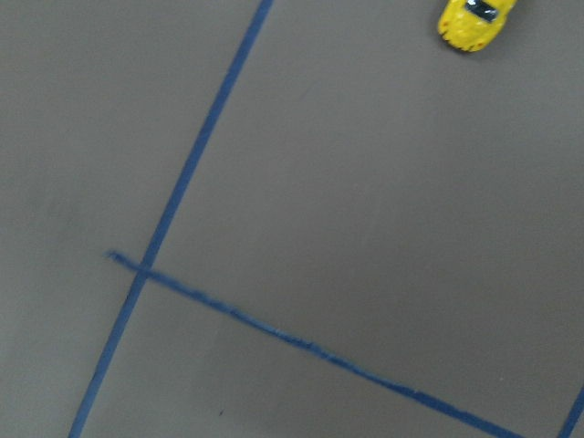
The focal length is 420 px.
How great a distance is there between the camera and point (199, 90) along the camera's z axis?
370mm

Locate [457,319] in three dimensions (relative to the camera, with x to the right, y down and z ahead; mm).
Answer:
(143, 85, 368)

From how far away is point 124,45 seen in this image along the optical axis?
0.370 meters

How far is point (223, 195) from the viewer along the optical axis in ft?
1.222

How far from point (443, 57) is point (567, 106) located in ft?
0.367

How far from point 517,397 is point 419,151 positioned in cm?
23.0

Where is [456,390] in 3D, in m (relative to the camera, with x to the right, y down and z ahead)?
(0.143, 0.147, 0.369)

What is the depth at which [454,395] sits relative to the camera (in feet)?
1.213

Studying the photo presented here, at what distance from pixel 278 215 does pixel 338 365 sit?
14.2 centimetres

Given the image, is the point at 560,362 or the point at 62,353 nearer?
the point at 560,362

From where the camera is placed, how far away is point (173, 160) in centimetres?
37.2

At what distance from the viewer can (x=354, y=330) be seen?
373 mm

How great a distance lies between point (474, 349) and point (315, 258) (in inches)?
6.24

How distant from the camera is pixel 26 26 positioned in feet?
1.217

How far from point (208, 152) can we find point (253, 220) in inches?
2.78

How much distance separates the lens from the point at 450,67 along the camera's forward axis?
360 millimetres

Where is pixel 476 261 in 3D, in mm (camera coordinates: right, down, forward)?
(159, 34, 366)

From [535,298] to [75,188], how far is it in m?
0.413

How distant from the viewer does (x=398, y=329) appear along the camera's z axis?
1.215 feet
